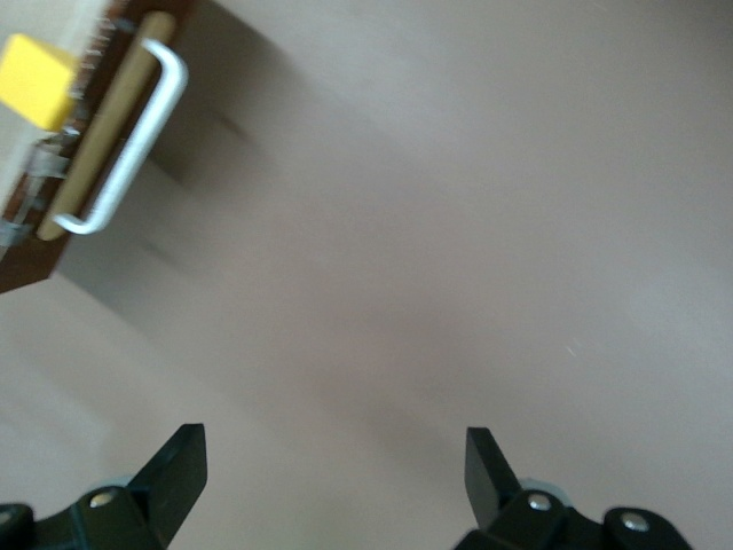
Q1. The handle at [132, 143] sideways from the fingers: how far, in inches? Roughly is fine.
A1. left by 7 in

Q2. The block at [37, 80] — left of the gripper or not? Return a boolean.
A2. true

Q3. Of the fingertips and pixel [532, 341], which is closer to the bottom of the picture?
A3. the fingertips

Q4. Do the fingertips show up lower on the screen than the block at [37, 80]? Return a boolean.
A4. true

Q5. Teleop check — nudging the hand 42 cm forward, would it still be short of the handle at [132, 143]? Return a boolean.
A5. false

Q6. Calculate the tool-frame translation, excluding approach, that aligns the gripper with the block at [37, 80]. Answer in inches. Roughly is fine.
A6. left by 9 in and up by 7 in

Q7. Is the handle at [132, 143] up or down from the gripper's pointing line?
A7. up

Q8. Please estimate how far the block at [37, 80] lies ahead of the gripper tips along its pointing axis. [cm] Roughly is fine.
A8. 18 cm

